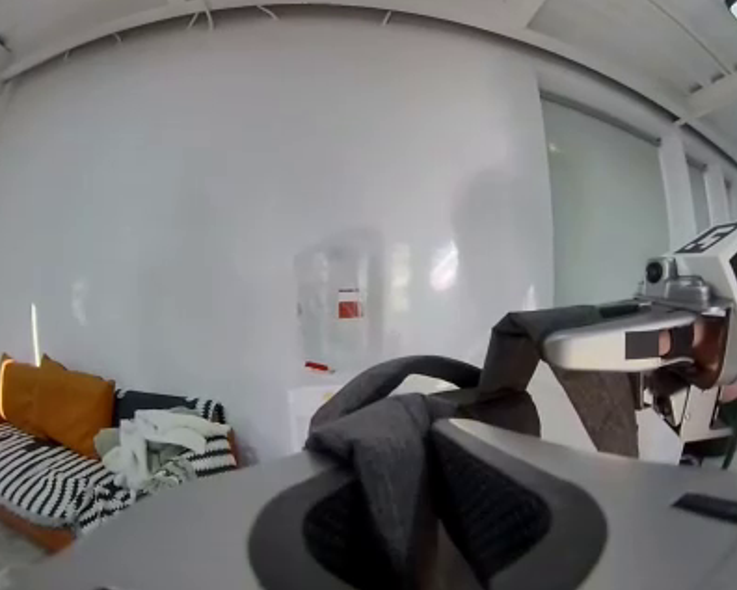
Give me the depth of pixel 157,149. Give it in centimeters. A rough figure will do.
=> Around 115 cm.
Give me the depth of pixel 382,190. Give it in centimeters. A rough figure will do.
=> Around 123 cm.
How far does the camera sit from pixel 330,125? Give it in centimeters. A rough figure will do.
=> Around 121 cm.
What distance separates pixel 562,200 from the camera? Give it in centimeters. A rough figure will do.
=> Around 142 cm.
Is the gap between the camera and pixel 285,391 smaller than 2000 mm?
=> Yes.
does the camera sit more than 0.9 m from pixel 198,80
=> Yes.
